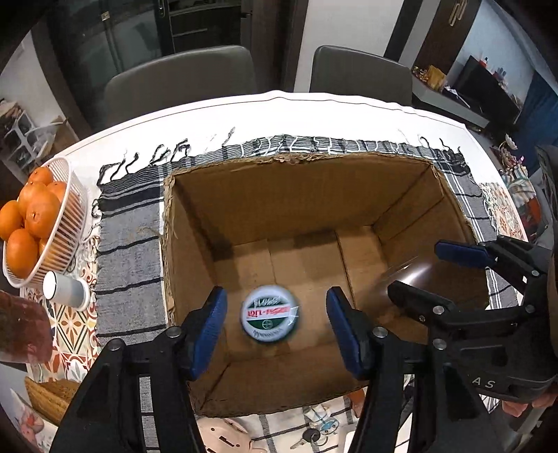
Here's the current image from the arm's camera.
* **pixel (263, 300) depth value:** 20.9 cm
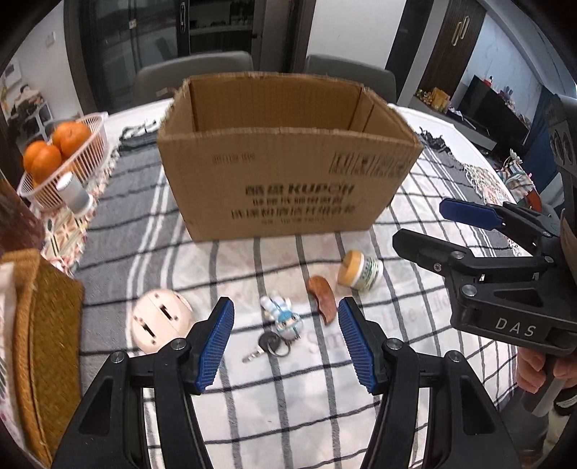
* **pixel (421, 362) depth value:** 6.6 cm
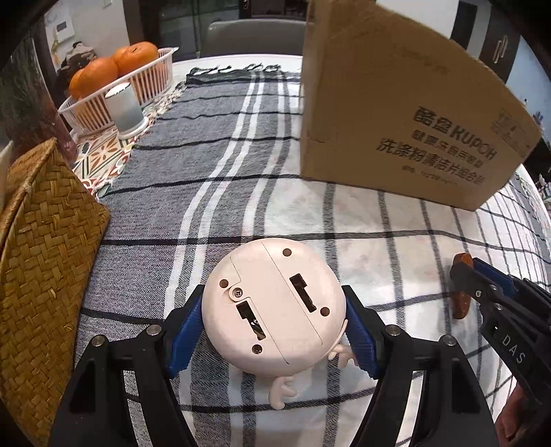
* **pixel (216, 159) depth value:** 18.7 cm
